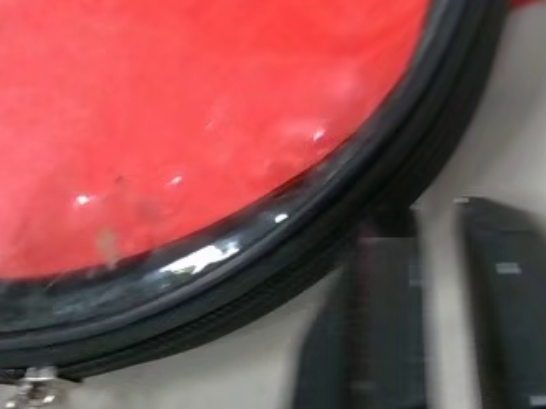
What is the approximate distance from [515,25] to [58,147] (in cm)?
9.4

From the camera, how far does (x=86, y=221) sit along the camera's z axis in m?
0.13

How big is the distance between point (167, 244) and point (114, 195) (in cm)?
1.8

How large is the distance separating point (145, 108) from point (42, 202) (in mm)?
29

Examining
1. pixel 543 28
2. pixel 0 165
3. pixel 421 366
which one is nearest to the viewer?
pixel 421 366

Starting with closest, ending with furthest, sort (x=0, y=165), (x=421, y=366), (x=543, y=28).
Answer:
(x=421, y=366) < (x=543, y=28) < (x=0, y=165)

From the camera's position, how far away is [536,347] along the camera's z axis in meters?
0.07

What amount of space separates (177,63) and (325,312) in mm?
74

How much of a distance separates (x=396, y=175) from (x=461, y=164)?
1.3cm

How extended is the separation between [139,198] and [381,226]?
0.186 feet

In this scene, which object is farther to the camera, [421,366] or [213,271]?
[213,271]

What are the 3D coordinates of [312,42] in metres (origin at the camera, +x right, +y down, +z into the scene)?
(0.007, -0.030, 0.119)

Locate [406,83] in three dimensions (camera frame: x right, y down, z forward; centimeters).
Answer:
(2.1, -1.9, 10.3)

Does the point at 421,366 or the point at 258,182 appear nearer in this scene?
the point at 421,366

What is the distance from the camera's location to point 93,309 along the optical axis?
125 mm

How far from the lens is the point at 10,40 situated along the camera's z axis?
15.8cm

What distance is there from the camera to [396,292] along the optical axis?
0.07m

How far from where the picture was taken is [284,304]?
0.12 metres

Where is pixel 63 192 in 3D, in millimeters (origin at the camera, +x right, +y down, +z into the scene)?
(-41, -3, 139)

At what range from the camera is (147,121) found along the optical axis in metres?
0.13

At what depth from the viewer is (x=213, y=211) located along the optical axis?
4.70 inches

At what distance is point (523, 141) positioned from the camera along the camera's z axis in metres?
0.11
